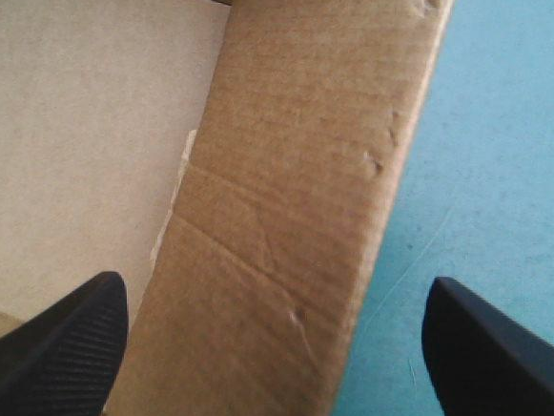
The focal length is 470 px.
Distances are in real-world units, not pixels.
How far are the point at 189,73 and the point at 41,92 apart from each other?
7.6 centimetres

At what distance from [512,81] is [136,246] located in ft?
0.63

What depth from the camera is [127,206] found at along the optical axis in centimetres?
23.3

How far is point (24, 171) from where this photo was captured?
0.779 feet

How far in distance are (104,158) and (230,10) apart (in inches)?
3.73

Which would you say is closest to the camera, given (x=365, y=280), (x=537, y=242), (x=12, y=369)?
(x=12, y=369)

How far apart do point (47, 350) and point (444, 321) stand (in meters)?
0.08

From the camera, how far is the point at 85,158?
23.4 cm

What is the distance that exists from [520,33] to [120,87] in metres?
0.19

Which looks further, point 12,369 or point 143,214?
point 143,214

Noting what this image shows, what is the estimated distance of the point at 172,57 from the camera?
0.751ft

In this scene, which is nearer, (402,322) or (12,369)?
(12,369)

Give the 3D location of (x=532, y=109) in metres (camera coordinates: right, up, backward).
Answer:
(0.115, 0.045, -0.215)

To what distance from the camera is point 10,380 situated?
0.07 meters

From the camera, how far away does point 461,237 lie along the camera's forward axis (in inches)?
8.64

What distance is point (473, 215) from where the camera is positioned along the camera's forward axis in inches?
8.61

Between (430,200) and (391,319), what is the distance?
0.06 metres

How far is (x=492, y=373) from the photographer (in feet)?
0.30

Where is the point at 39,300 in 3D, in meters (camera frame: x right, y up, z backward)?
(-0.119, -0.046, -0.239)

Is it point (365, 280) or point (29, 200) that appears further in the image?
point (29, 200)

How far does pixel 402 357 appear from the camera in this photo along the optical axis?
224mm

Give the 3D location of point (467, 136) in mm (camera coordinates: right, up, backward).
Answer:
(88, 33, -218)

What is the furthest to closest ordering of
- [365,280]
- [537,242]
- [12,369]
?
[537,242] → [365,280] → [12,369]
